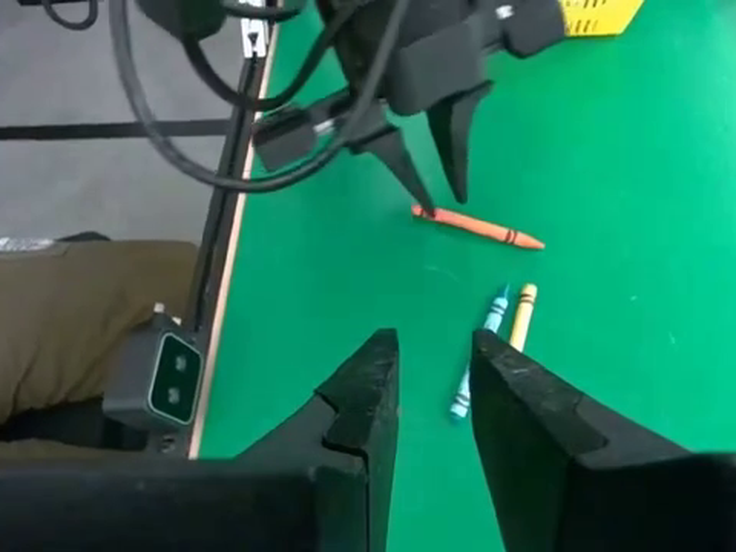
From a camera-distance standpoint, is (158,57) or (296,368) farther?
(158,57)

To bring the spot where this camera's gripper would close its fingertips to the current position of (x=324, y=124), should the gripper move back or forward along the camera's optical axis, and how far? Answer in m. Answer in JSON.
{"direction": "forward", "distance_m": 0.155}

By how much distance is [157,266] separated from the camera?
56.7cm

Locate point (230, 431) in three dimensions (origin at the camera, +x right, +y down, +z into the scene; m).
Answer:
(-0.077, 0.088, 0.287)

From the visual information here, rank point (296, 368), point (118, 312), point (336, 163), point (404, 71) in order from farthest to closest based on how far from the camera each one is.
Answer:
point (118, 312) → point (336, 163) → point (296, 368) → point (404, 71)

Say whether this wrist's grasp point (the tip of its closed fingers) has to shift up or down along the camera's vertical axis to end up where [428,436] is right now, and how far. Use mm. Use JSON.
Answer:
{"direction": "down", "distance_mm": 70}

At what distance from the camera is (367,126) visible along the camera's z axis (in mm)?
266

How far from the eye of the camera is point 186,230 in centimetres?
137.2

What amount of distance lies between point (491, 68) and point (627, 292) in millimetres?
223

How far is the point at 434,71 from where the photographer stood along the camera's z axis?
22.4 centimetres

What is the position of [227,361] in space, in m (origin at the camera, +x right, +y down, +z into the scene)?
(-0.085, 0.052, 0.308)

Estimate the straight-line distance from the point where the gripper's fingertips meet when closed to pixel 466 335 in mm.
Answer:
196

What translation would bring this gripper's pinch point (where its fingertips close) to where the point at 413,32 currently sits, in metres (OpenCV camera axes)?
(0.003, -0.122, 0.104)

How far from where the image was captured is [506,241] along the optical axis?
1.062 feet

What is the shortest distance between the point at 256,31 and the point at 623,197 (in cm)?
34.0

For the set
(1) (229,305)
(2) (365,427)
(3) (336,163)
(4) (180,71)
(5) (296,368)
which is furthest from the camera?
(4) (180,71)

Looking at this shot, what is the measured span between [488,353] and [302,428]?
0.041 meters

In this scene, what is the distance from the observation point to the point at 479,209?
343mm

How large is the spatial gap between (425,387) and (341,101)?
0.166 meters

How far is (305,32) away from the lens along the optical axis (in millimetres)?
461

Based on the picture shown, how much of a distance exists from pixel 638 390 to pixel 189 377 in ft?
0.825

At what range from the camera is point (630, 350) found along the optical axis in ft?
0.926

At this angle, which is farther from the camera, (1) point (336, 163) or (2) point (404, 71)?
(1) point (336, 163)

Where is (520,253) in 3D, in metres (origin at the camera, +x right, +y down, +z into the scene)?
(0.100, -0.015, 0.322)

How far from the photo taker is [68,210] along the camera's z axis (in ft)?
4.766

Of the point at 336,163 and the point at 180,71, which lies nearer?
the point at 336,163

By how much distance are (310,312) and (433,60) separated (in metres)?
0.167
